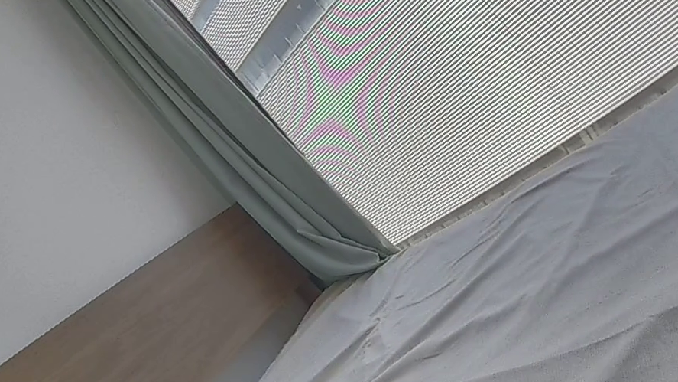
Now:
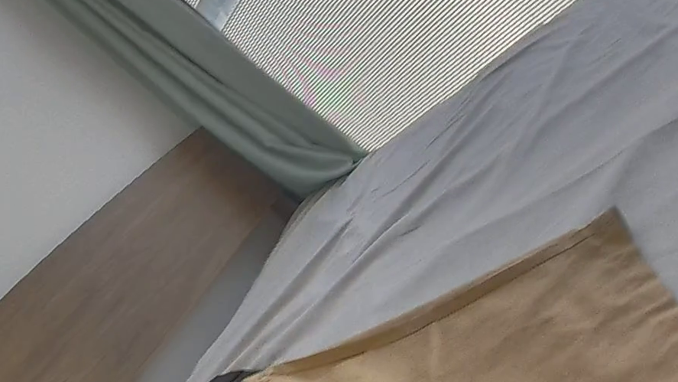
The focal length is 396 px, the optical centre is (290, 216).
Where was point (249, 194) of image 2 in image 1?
[276, 275]
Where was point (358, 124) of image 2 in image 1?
[387, 215]
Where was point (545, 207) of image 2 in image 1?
[559, 366]
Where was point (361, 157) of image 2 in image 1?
[388, 254]
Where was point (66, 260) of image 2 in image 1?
[91, 319]
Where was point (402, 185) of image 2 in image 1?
[427, 299]
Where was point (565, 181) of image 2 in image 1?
[581, 342]
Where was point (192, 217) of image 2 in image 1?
[217, 291]
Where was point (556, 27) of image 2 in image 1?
[590, 156]
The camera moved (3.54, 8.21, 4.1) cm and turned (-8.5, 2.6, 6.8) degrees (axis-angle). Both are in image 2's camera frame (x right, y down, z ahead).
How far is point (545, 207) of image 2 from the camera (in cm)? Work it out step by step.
Same point in image 1: (559, 366)
Lens distortion: too large to triangulate
Estimated depth ≈ 36.6 cm
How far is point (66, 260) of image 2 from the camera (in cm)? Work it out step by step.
Same point in image 1: (91, 319)
Lens distortion: too large to triangulate
Estimated depth ≈ 98.0 cm
